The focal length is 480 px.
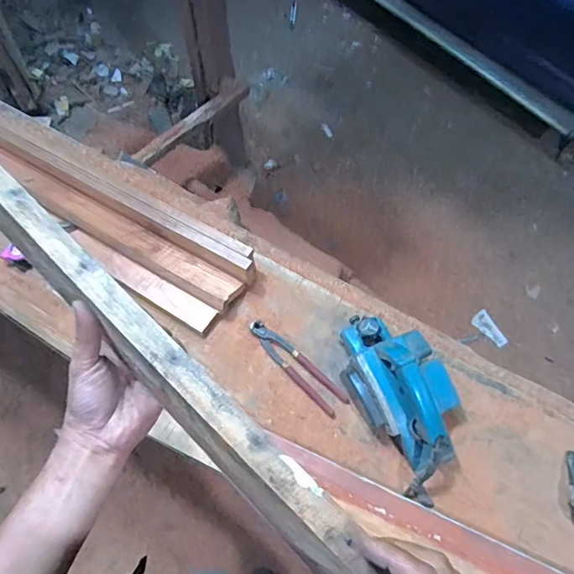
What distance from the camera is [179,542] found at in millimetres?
1312

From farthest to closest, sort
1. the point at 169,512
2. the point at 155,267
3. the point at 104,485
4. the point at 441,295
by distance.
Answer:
1. the point at 441,295
2. the point at 169,512
3. the point at 155,267
4. the point at 104,485

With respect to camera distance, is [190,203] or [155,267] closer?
[155,267]

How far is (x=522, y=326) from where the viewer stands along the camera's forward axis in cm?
179.4

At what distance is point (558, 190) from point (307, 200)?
113.4 centimetres

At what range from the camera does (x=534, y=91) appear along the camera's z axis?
2089mm

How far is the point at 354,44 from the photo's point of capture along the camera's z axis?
2603 millimetres

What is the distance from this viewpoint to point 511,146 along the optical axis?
228.1cm

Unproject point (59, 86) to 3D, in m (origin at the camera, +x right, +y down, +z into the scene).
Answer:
(-1.042, -0.919, 2.201)

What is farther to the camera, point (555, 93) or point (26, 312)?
point (555, 93)

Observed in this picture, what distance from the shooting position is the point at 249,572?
1216mm

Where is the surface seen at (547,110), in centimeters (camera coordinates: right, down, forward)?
(111.3, -75.5, 205.6)

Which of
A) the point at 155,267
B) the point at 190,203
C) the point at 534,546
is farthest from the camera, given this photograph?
the point at 190,203

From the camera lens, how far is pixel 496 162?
2.26 m

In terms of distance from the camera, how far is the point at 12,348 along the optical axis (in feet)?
5.06

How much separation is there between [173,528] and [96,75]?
77.61 inches

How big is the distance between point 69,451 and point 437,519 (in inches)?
21.66

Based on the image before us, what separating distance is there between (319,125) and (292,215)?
1.778ft

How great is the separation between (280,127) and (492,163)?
1.01 meters

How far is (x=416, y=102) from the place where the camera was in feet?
8.01

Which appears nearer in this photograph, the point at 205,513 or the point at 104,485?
the point at 104,485

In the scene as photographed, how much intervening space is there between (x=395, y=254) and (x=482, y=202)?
495mm

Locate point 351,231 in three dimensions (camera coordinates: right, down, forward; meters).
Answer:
(0.279, -0.243, 2.095)
